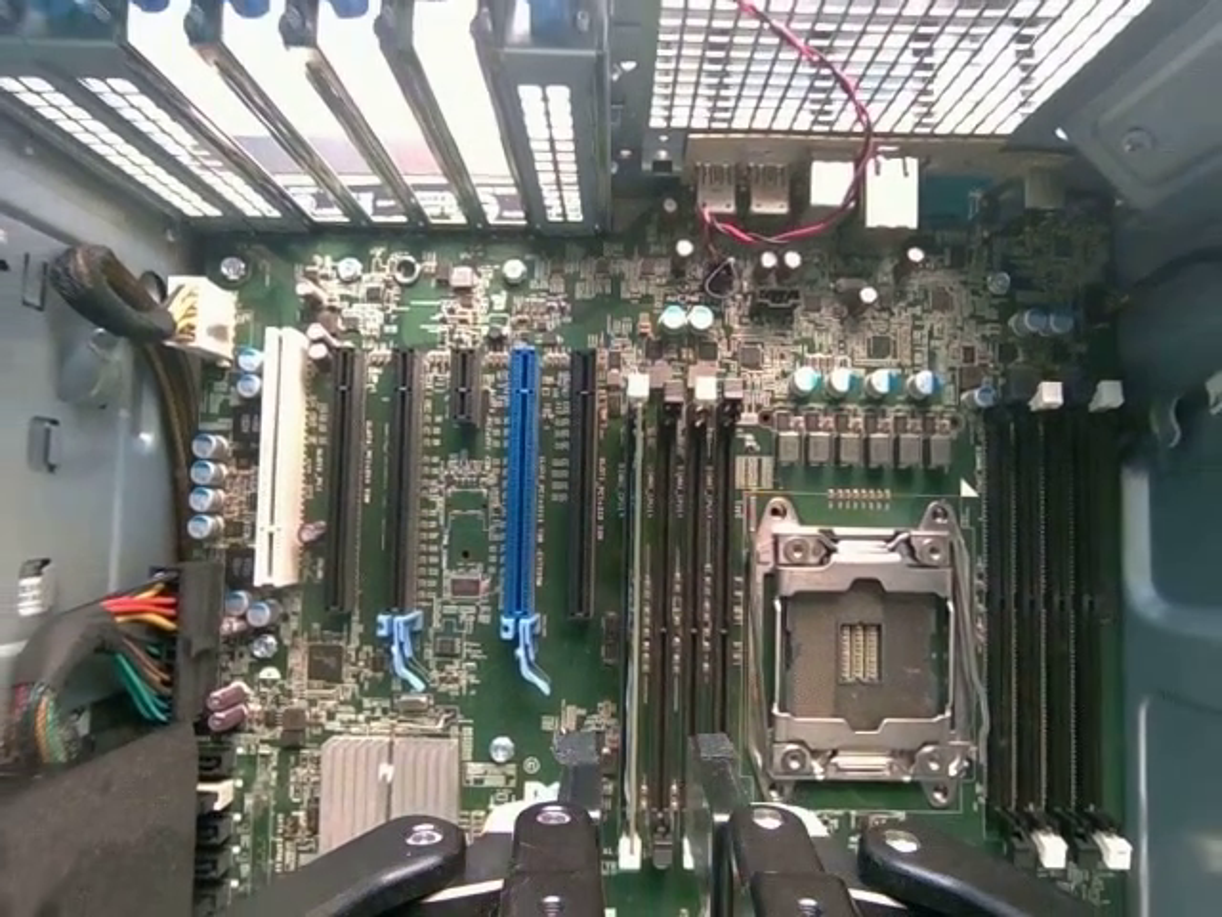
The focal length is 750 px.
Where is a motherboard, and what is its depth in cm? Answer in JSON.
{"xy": [646, 488], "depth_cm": 26.1}
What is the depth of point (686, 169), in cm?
25.3
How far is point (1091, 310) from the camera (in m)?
0.265
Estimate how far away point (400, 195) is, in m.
0.238
